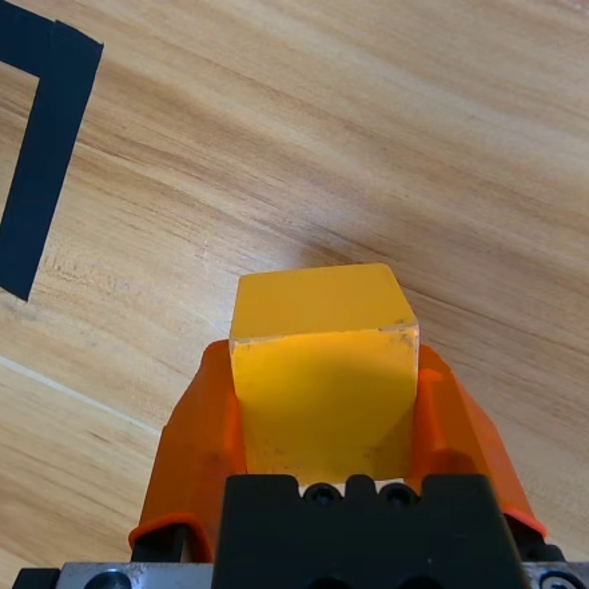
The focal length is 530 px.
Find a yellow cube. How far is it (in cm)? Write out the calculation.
Location: (325, 337)
Opposite edges: (234, 380), (416, 368)
Apparent span = √((416 - 234)² + (380 - 368)²) = 182 px
Actual span ≈ 4.0 cm
Distance from the camera = focal length · actual span / apparent span = 530 · 4.0 / 182 = 11.6 cm
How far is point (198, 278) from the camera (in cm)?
19.9
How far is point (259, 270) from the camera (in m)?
0.195
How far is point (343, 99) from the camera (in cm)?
17.8
